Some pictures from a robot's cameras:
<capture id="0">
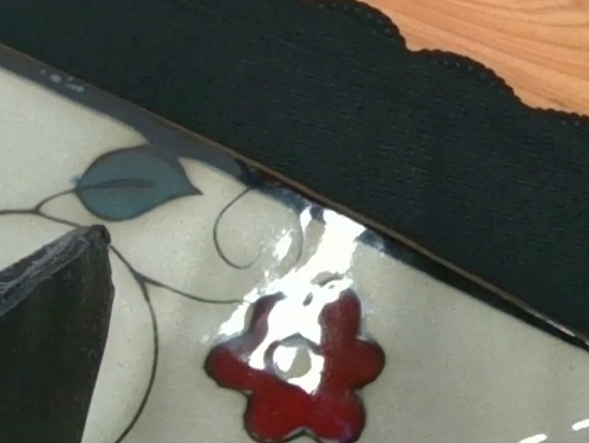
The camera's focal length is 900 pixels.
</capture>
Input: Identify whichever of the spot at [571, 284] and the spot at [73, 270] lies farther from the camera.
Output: The spot at [571, 284]
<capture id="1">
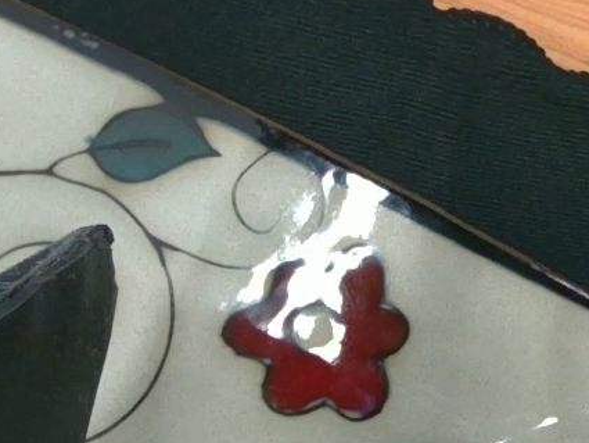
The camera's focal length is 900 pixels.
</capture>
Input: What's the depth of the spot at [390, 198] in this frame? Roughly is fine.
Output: About 20 cm
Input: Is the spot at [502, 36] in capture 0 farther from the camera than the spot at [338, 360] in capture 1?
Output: Yes
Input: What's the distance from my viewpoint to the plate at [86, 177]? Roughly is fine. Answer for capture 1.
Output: About 21 cm
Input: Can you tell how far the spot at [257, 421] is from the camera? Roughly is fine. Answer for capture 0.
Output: About 21 cm
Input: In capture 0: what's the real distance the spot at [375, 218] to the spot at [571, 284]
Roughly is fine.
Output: About 5 cm
